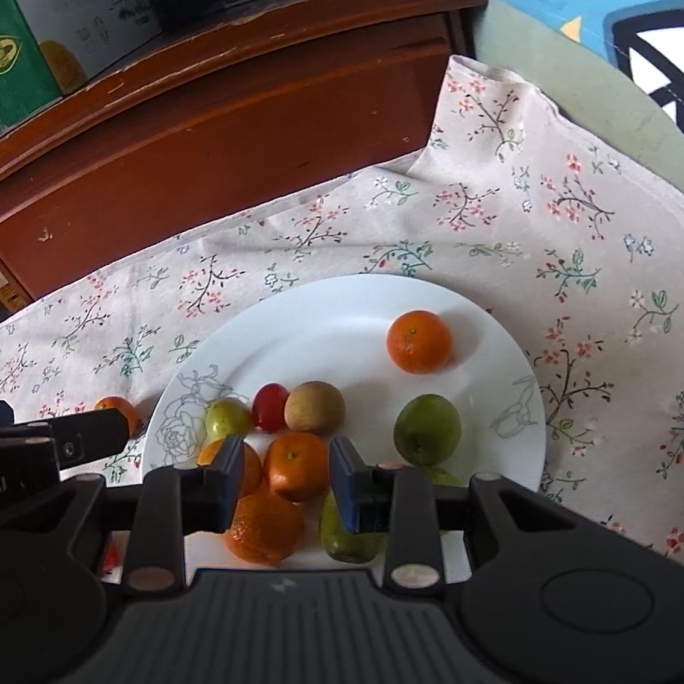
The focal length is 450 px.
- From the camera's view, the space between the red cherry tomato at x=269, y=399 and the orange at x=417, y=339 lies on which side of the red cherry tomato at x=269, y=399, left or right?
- right
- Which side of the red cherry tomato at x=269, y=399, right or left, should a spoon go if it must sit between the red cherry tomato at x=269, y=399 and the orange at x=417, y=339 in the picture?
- right
